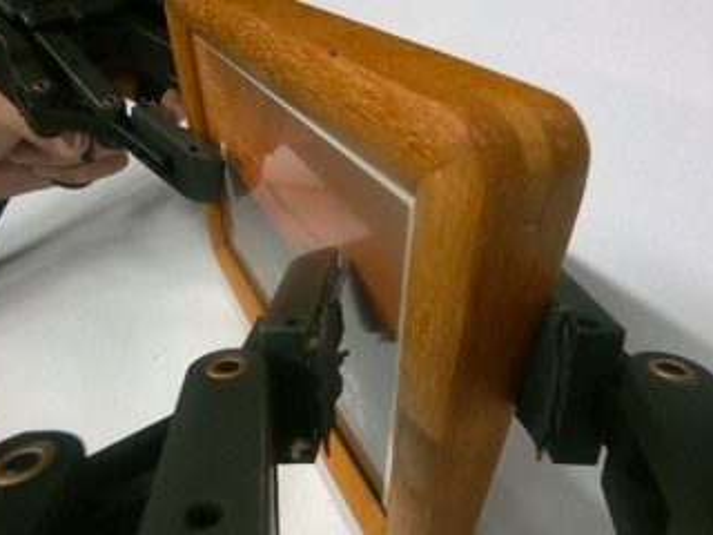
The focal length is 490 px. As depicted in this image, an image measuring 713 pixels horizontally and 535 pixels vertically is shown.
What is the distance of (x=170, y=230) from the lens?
0.291 meters

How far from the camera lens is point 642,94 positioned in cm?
21.3

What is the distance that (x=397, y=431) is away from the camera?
84 millimetres

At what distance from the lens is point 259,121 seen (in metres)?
0.124

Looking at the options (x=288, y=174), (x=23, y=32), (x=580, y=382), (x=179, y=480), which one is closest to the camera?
(x=179, y=480)

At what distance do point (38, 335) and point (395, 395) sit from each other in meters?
0.263

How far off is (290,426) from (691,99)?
0.723 feet

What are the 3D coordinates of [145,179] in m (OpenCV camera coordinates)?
(-0.150, -0.063, 0.349)

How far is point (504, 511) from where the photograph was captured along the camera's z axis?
130 mm

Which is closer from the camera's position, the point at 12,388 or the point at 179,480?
the point at 179,480

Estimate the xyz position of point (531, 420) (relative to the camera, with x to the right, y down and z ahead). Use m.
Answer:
(0.030, 0.026, 0.081)

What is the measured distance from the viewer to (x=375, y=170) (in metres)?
0.073

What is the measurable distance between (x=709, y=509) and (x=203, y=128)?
19.6 cm

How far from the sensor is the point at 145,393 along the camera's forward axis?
21.2cm

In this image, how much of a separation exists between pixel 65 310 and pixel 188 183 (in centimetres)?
14.7

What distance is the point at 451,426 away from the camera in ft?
0.249

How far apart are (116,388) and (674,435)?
0.223 metres

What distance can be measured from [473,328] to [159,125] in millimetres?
158

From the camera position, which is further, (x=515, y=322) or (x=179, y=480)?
(x=515, y=322)

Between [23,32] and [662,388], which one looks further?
[23,32]

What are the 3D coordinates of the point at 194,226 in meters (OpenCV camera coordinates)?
(-0.094, -0.024, 0.285)

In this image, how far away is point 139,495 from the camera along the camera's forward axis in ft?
0.200

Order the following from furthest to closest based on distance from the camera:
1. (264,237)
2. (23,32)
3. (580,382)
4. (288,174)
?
(23,32), (264,237), (288,174), (580,382)
